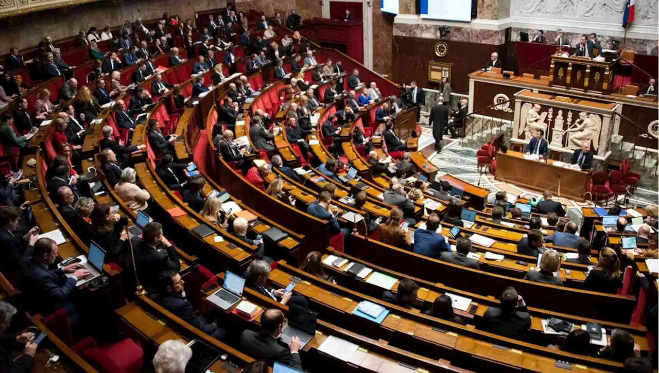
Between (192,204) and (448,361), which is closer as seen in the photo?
(448,361)

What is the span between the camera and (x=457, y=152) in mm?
12422

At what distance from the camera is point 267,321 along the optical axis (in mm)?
3797

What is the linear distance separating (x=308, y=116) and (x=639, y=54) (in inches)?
316

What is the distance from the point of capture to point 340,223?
6293 mm

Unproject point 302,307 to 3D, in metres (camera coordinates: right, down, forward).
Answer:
(-0.20, 0.92, 4.11)

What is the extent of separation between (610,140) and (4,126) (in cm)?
1081

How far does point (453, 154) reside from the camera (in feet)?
40.3

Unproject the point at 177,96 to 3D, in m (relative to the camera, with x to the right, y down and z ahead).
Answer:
(-2.95, -1.75, 10.54)

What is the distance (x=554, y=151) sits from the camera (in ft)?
37.1

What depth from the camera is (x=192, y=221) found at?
5.86 m

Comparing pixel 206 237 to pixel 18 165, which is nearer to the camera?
pixel 206 237

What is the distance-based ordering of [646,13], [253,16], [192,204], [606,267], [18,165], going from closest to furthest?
[606,267], [192,204], [18,165], [646,13], [253,16]

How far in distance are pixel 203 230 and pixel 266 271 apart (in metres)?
1.37

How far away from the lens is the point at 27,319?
159 inches

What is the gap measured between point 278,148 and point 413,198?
251 centimetres

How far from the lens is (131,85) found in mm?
10773

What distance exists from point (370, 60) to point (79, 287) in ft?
47.2

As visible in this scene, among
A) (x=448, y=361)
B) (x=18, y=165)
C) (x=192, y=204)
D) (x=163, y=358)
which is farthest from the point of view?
(x=18, y=165)

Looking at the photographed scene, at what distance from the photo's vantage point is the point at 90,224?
17.4ft

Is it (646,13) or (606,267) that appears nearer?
(606,267)

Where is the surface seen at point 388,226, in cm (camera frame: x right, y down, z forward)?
(66, 44, 607)

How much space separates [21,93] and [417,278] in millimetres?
7946
